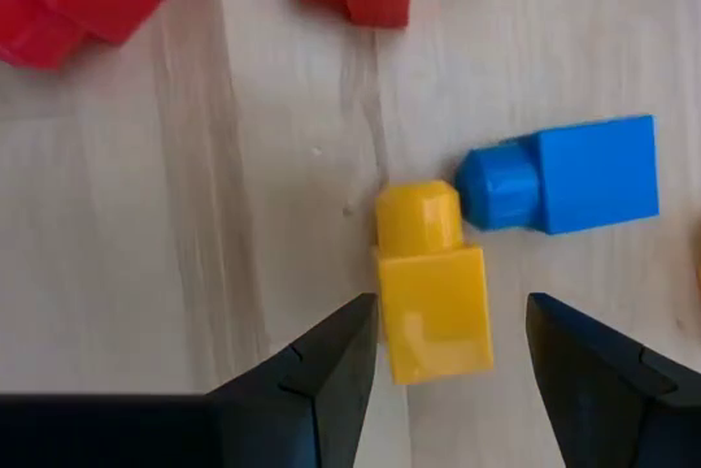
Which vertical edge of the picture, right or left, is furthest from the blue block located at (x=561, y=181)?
left
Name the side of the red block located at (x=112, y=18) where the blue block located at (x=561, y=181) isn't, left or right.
left
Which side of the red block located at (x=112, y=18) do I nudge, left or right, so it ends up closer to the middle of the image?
left
